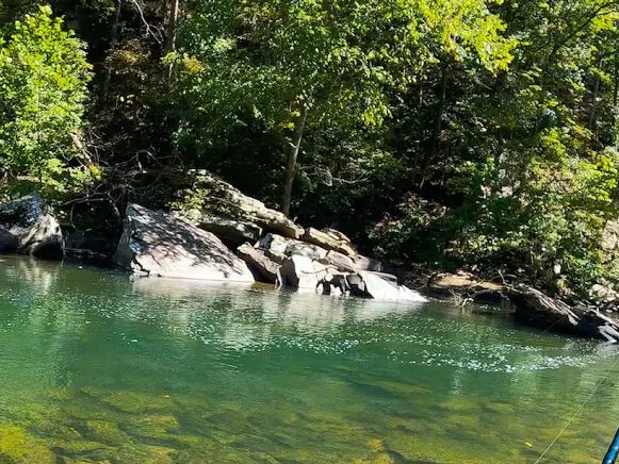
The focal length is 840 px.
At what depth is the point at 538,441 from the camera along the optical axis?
8.02 meters

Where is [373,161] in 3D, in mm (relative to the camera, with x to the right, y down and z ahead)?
(1882, -2118, 26036)

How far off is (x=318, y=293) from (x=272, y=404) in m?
12.3

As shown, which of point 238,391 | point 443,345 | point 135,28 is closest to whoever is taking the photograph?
point 238,391

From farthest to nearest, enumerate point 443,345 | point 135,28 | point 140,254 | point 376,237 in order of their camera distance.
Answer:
1. point 135,28
2. point 376,237
3. point 140,254
4. point 443,345

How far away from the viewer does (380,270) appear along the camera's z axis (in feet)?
79.2

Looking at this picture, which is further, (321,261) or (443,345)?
(321,261)

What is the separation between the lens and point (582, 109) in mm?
29397

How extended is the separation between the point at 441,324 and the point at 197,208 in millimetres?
8795

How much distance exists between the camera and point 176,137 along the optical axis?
24.9 metres

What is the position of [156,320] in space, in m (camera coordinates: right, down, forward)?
(-2.32, 1.34, 12.48)

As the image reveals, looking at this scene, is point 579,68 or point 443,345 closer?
point 443,345

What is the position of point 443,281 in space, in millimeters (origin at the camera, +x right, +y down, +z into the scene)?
(3715, 1417, 24140)

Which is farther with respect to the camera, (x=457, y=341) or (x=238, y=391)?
(x=457, y=341)

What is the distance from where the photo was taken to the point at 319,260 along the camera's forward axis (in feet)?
72.4

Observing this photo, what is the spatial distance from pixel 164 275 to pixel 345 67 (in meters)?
7.33

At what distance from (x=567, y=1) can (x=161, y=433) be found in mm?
22475

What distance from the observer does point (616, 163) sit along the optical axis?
23.3 m

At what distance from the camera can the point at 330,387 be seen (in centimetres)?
929

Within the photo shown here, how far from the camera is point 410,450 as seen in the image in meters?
7.16

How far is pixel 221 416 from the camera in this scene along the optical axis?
7.43 metres

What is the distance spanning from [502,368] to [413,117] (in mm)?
17564

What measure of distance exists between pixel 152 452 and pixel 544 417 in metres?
4.71
